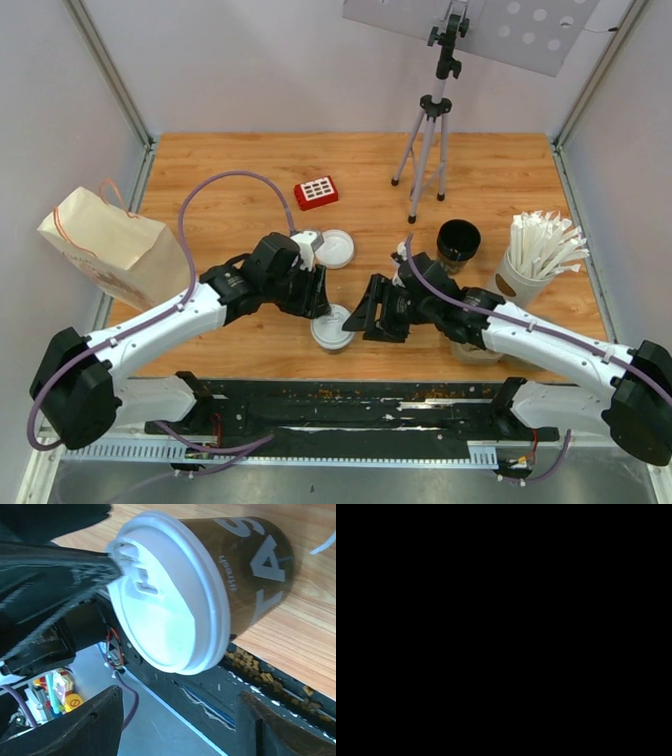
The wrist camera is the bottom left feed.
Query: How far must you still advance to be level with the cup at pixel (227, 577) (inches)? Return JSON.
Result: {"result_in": 2}
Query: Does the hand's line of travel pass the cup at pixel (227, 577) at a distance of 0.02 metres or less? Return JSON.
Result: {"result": false}
